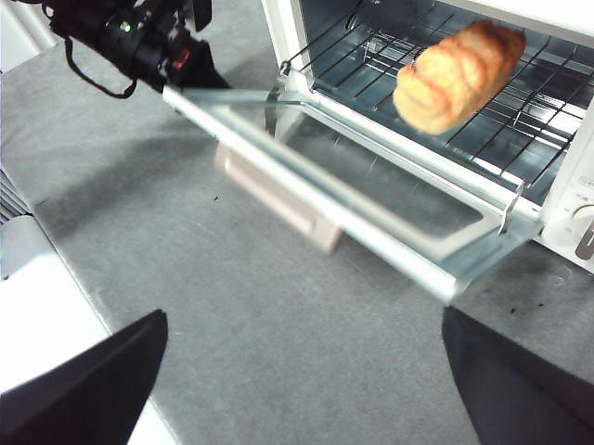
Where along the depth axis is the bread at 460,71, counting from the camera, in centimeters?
30.8 cm.
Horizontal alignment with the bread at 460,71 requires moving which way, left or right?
Right.
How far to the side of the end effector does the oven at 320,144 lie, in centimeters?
1.9 cm to the right.
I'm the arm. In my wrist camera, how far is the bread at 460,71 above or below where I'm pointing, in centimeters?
6.3 cm up.
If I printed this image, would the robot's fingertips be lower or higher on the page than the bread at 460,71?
Lower.
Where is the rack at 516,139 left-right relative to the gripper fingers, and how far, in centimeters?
20.8 cm to the right.
